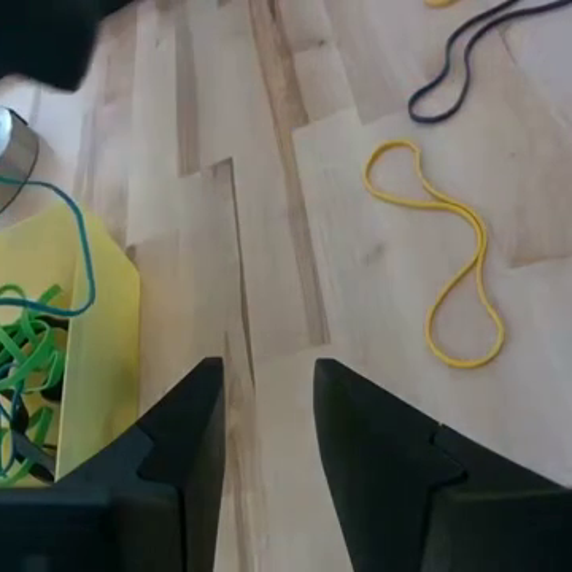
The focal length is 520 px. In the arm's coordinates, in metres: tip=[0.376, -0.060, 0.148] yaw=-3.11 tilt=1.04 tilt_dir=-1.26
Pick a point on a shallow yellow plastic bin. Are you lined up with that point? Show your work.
Shallow yellow plastic bin: pixel (26, 256)
Going straight down, the gripper lands at: (391, 516)
Gap right in the picture ≈ -0.199 m
Gap up in the picture ≈ 0.170 m
Picture right, in the arm's axes = (cos(yaw), sin(yaw)) = (cos(-3.11), sin(-3.11)) = (-1.000, -0.032)
Picture up, in the arm's axes = (-sin(yaw), cos(yaw)) = (0.032, -1.000)
Move = gap right * picture right + gap up * picture up = -0.199 * (-1.000, -0.032) + 0.170 * (0.032, -1.000) = (0.204, -0.164) m
Target = tip + move = (0.376, -0.060) + (0.204, -0.164) = (0.580, -0.224) m
Length of the move = sqrt(0.204^2 + (-0.164)^2) = 0.262 m
Lined up (within 0.02 m)? 0.262 >= 0.02, so no
